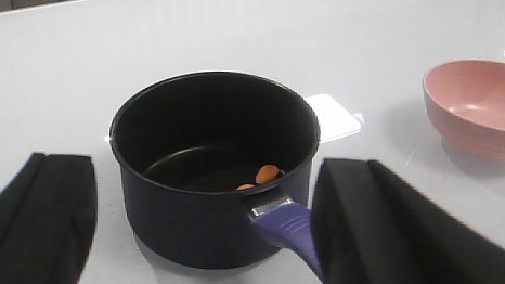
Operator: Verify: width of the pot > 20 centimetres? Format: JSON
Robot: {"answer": false}
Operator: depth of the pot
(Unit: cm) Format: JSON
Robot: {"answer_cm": 38.4}
